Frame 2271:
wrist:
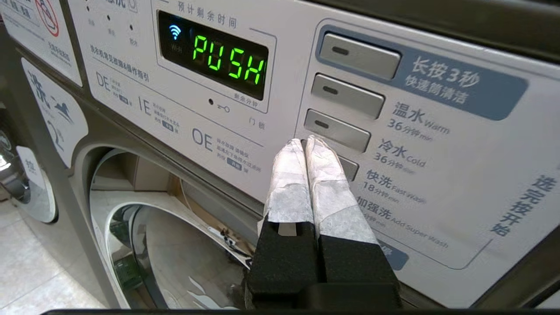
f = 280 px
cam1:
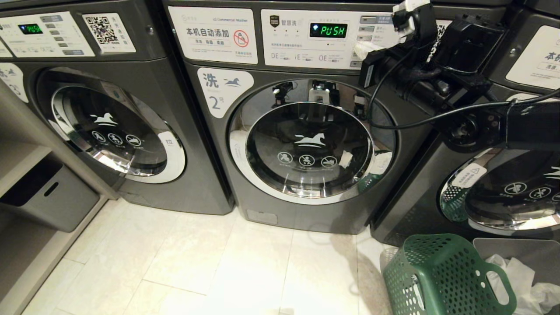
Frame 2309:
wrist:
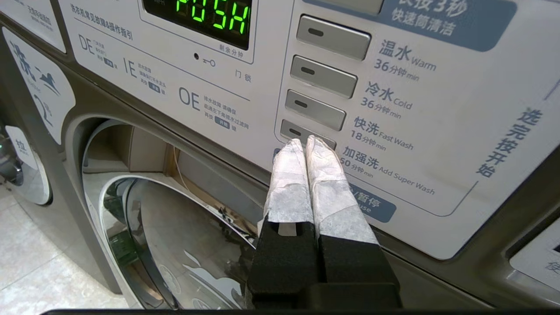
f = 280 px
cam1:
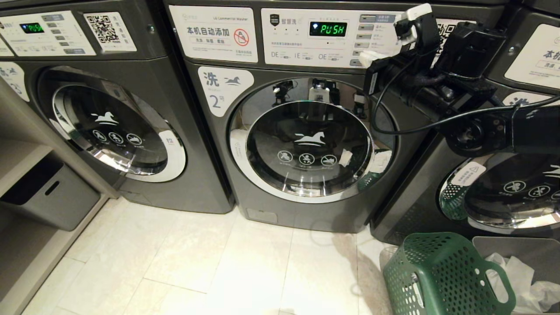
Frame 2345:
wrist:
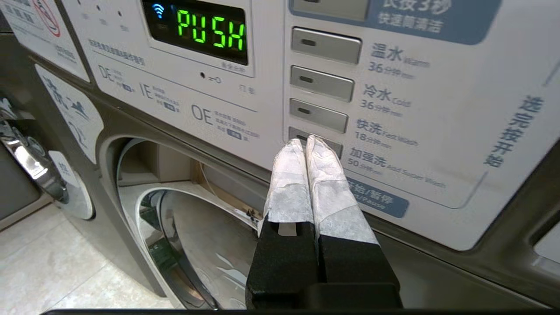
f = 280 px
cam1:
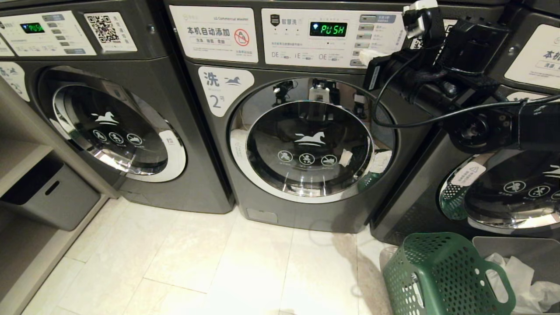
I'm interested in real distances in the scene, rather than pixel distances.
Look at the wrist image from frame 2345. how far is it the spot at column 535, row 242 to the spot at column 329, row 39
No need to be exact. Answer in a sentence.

It's about 12 cm.

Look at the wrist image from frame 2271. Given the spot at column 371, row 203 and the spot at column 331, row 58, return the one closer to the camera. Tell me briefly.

Should be the spot at column 331, row 58.

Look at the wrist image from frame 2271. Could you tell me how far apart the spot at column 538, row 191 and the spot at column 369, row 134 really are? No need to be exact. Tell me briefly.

Approximately 6 cm.

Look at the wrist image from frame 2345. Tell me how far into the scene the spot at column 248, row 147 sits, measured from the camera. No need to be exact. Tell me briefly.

Roughly 17 cm.

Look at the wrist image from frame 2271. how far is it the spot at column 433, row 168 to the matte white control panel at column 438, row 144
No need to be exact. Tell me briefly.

Best guess: 1 cm.

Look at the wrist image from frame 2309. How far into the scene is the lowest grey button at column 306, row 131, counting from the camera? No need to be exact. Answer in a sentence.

It's 14 cm away.

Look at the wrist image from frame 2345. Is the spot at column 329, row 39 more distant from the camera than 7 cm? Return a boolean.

true

